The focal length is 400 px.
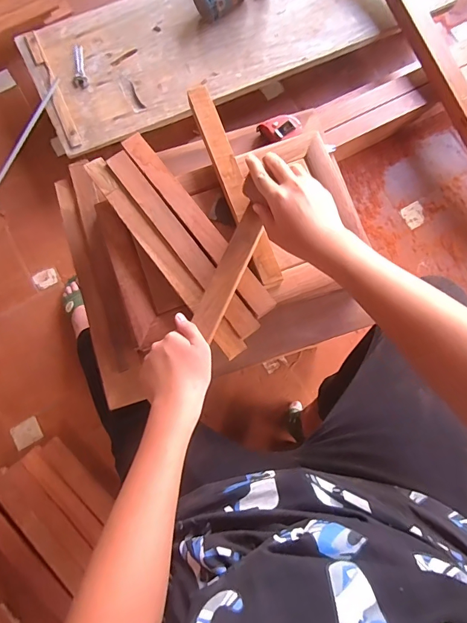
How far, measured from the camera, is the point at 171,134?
3.931ft

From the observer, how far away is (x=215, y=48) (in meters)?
1.156

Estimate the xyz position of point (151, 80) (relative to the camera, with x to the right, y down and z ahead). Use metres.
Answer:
(-0.240, -0.674, 1.156)

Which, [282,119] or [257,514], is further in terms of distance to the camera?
[282,119]

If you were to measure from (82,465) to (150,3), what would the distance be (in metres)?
1.378

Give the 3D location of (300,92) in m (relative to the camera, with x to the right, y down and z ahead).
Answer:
(0.215, -0.706, 1.276)

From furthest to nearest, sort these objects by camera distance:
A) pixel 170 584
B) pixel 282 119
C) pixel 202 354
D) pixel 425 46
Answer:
pixel 425 46, pixel 282 119, pixel 202 354, pixel 170 584

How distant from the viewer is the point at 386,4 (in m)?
1.198

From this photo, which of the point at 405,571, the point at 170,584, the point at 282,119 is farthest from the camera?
the point at 282,119

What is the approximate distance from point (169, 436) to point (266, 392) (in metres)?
0.699

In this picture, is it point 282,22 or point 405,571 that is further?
point 282,22

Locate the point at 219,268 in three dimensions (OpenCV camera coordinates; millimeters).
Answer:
(-18, -56, 521)

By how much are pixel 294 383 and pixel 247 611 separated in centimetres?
85.2

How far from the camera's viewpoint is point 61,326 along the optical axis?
111.7cm

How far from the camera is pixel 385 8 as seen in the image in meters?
1.208

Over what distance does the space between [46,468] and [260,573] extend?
0.917 meters

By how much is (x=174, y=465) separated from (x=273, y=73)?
1.192 m

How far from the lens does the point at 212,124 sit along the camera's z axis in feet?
1.973

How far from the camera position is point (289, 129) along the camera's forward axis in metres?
0.669

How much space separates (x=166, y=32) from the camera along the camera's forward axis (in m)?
1.191

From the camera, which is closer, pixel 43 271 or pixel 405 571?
pixel 405 571

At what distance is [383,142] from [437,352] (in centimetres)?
111.0

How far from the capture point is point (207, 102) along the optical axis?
609 mm
